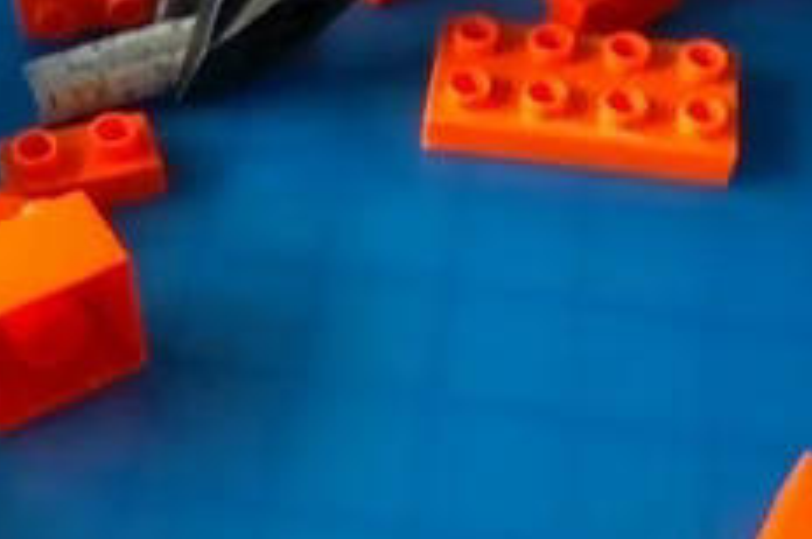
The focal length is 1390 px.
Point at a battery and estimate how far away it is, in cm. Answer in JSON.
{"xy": [106, 57], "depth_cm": 26.0}
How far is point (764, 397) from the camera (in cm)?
23.1
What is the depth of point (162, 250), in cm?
24.7
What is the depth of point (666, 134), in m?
0.253
